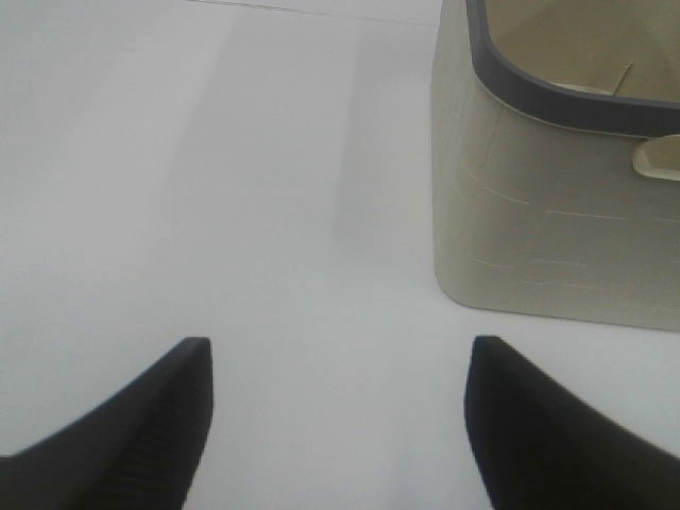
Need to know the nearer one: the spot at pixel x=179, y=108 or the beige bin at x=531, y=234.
beige bin at x=531, y=234
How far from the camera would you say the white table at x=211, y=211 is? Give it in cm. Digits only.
46.8
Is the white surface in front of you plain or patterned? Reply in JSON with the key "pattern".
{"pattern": "plain"}
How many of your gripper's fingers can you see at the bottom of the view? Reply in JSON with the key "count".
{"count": 2}
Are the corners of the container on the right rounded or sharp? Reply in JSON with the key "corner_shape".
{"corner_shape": "rounded"}
